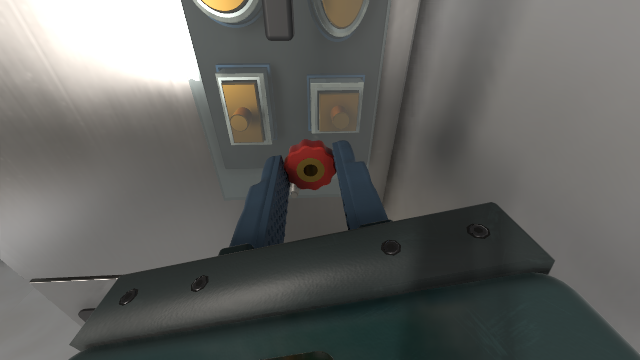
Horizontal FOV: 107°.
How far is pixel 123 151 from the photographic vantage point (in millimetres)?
275

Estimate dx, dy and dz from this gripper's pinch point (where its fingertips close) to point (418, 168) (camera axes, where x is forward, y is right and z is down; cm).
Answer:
(7.8, 10.1, 0.0)

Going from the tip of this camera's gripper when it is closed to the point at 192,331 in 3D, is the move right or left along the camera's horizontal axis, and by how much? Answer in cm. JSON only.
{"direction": "left", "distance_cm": 2.2}

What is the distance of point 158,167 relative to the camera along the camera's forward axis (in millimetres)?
289

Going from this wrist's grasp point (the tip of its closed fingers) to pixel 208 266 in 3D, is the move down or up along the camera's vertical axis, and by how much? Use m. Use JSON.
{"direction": "down", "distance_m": 0.036}

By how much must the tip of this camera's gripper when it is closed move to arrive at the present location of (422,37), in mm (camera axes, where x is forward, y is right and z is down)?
(62, 98, -117)

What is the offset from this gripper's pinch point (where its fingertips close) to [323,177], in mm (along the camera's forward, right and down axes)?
(-4, 8, 10)

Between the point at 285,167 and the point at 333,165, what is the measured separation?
0.094ft

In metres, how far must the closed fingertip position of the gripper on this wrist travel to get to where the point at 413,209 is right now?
0.143

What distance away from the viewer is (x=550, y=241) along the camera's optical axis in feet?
0.345

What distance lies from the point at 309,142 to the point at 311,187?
2.9cm

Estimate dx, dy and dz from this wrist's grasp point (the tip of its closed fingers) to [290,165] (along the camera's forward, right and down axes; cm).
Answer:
(-1.0, -1.1, 0.3)

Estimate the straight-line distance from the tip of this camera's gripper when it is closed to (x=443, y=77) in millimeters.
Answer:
126

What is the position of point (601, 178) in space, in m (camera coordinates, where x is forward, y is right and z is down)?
(0.086, 0.101, -0.001)

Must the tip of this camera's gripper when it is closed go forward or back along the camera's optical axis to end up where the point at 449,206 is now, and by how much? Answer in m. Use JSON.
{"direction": "forward", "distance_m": 0.029}

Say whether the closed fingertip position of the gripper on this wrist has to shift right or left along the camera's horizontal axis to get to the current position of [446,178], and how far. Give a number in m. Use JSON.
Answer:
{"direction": "right", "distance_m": 0.103}

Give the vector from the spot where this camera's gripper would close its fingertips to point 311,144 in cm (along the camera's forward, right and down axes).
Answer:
(-1.2, 0.1, -0.9)

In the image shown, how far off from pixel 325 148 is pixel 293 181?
0.029 metres

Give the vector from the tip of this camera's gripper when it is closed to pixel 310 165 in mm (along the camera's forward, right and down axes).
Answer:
(5, 0, 2)

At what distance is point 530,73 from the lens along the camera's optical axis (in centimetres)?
11.2
